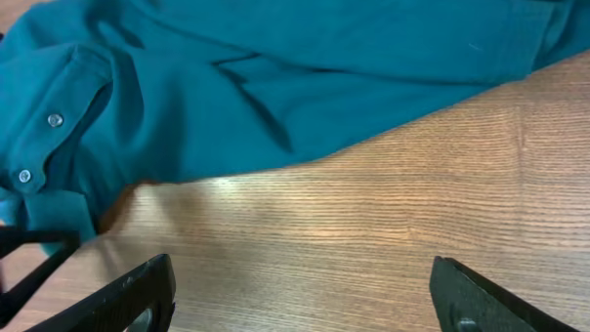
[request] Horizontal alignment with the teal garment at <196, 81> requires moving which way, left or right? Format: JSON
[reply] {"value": "left"}
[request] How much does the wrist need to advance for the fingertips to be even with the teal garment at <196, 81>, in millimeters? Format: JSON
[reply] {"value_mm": 212}
